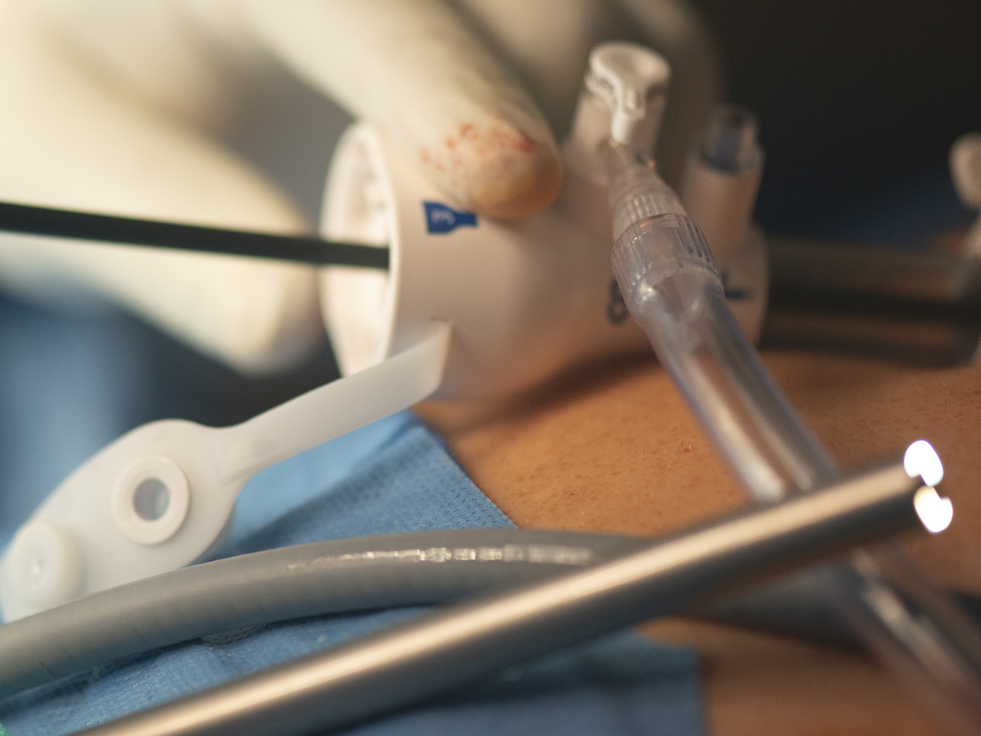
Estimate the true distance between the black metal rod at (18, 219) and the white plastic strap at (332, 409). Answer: I get 2.1 inches.
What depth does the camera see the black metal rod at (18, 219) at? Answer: Roughly 7.3 inches from the viewpoint.
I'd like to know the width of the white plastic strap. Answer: It's about 0.3 inches across.
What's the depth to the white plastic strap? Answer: 7.3 inches, roughly.
